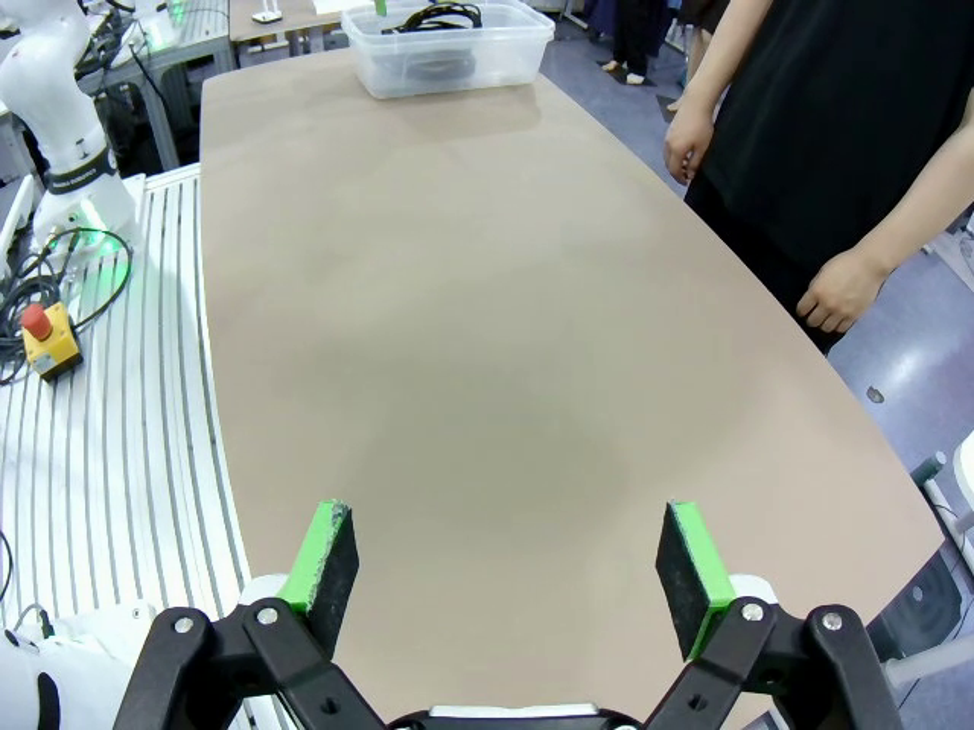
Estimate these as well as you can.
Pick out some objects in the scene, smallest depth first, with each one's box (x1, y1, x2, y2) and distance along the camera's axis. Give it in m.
clear plastic bin: [341, 0, 554, 99], 0.755 m
black cable: [75, 33, 119, 79], 1.411 m

